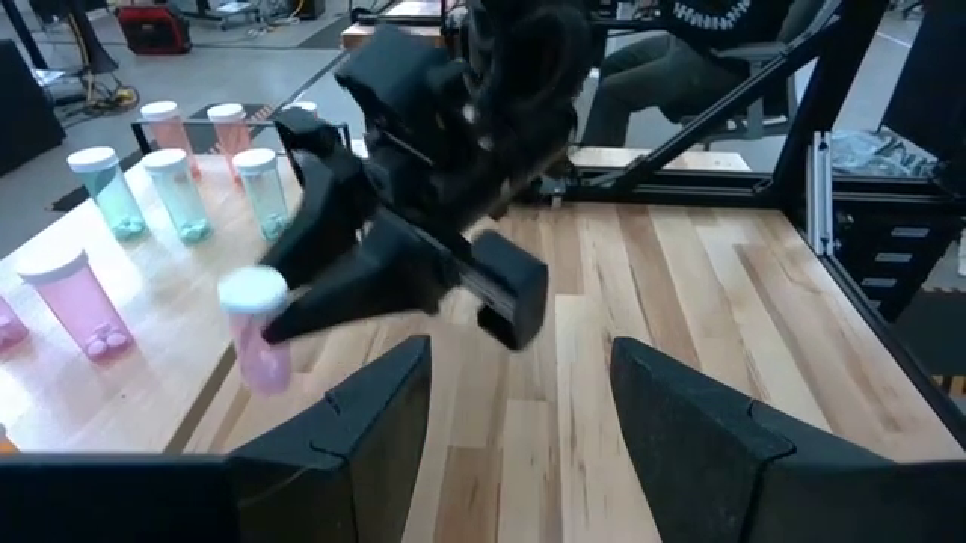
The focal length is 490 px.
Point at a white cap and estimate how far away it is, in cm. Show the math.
Position in the image: (252, 288)
Opposite edges: (218, 290), (287, 290)
Apparent size = 287 - 218 = 69 px
Physical size ≈ 2.9 cm
Distance = focal length * physical size / apparent size = 490 * 2.9 / 69 = 20.6 cm
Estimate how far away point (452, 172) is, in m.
0.242
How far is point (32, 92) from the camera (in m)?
2.713
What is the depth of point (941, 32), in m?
2.568
